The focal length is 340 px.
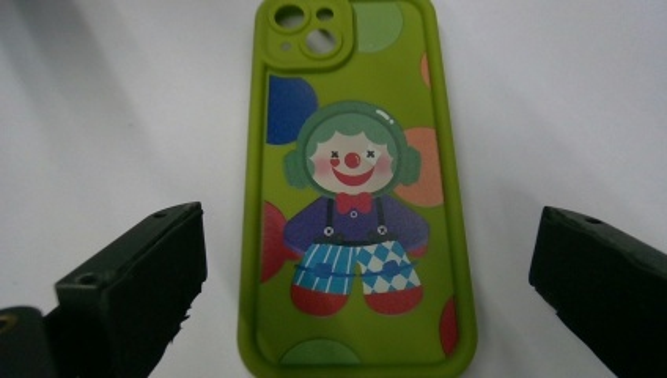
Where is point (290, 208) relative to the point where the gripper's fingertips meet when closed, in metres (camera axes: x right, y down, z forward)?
(-0.024, 0.000, 0.007)

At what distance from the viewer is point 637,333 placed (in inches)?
2.46

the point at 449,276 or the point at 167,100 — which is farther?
the point at 167,100

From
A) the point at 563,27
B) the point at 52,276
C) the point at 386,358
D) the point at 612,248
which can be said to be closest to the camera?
the point at 612,248

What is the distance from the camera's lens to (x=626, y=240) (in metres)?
0.068

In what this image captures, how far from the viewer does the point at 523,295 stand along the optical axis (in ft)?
0.388

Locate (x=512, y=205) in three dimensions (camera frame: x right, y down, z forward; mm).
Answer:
(67, 6, 127)

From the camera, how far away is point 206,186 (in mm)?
134

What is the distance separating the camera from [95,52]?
0.154 meters

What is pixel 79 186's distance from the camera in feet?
0.446

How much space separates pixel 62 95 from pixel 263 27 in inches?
3.71

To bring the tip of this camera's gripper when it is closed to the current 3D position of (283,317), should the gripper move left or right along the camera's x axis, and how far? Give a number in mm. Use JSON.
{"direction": "left", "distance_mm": 25}

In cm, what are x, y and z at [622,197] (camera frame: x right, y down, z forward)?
(10.8, 0.3, 12.7)

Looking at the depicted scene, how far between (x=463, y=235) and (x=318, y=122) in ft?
0.213

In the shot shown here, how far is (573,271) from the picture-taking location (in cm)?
7.5

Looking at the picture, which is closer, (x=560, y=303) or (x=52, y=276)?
(x=560, y=303)

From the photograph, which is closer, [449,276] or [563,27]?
[449,276]

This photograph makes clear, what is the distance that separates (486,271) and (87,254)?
0.484 feet

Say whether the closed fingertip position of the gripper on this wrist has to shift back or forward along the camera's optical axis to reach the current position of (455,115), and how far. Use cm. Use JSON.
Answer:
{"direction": "forward", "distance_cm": 2.7}

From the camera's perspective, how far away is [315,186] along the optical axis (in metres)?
0.121

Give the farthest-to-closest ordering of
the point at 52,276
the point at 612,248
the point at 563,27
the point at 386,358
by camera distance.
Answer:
the point at 563,27 → the point at 52,276 → the point at 386,358 → the point at 612,248

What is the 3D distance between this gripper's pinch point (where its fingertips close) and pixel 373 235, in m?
0.011

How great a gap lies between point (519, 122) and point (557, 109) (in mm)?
17

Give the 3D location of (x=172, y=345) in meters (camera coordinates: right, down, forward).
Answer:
(-0.056, 0.054, 0.118)

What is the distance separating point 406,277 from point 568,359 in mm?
61

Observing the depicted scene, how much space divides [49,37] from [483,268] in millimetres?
213

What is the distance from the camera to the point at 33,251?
129 mm
